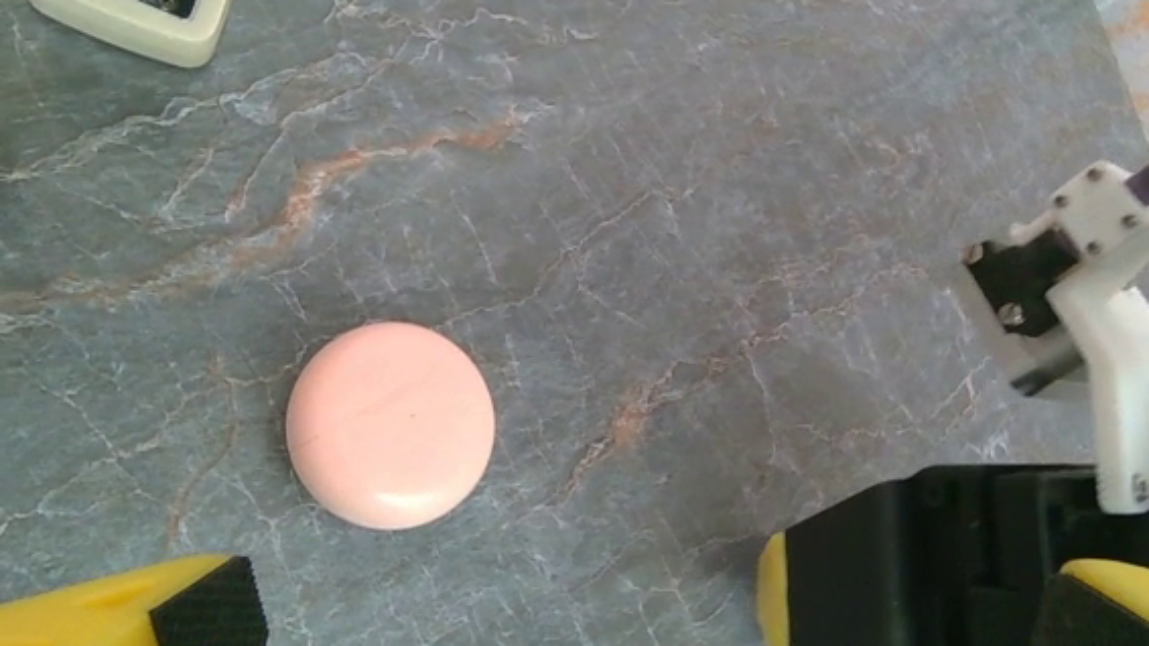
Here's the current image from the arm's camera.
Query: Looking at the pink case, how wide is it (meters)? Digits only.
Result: 0.048
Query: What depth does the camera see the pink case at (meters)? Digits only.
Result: 0.183
